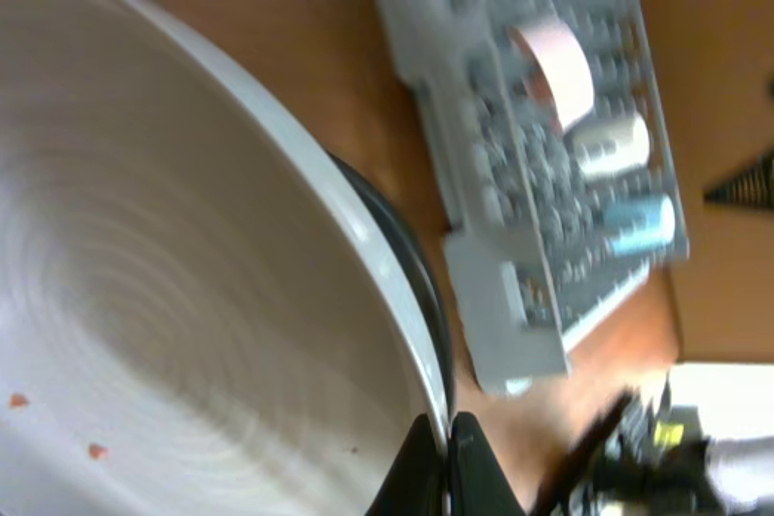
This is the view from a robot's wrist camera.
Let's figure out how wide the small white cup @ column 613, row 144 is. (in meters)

Close to 0.099 m.

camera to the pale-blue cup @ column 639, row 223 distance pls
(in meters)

About 0.689 m.

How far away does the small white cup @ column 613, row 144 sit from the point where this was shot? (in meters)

0.632 m, roughly.

